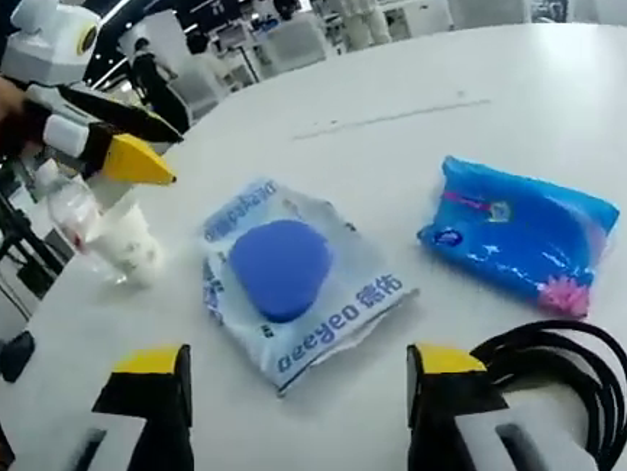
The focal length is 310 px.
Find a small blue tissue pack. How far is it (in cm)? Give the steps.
Pixel: (299, 287)
Endpoints: (226, 330), (348, 223)
Size in the image = sqrt((348 - 226)^2 + (330 - 223)^2) = 162 px
Physical size: about 12.1 cm
Depth = focal length * physical size / size in the image = 310 * 12.1 / 162 = 23.2 cm
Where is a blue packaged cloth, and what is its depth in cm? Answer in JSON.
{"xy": [527, 235], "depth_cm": 15.0}
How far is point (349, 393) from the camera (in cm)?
14.8
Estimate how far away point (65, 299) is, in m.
0.374
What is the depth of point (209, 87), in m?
2.680
